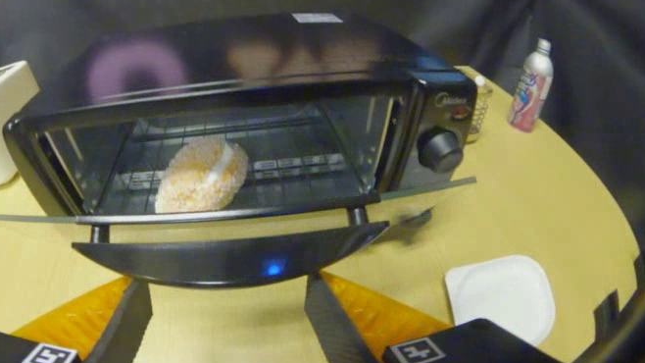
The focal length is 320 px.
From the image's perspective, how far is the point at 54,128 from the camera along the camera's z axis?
0.141 meters

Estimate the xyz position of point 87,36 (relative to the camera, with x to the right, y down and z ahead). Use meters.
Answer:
(-0.469, -0.347, 0.468)

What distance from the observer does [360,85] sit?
7.15 inches

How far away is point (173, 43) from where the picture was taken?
0.229 meters

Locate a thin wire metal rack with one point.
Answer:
(285, 166)

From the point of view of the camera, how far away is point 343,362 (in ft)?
0.313

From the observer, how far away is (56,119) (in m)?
0.138

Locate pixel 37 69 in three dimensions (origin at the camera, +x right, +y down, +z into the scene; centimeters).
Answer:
(-63.3, -29.2, 47.3)

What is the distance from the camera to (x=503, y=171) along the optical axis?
429 mm

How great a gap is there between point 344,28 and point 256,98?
162mm

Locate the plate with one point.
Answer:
[502, 294]

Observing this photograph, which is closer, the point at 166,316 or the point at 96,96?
the point at 96,96

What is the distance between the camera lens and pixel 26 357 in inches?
1.72

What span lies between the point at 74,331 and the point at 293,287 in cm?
21.6

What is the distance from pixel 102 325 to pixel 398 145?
0.688 feet

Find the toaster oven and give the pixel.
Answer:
(244, 112)

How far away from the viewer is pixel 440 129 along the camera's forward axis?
21.5 cm

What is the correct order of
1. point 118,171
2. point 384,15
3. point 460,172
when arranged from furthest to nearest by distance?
point 384,15, point 460,172, point 118,171

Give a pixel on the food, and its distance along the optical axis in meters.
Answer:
(201,175), 0.205 meters

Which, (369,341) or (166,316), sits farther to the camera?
(166,316)

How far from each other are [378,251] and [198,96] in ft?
0.785
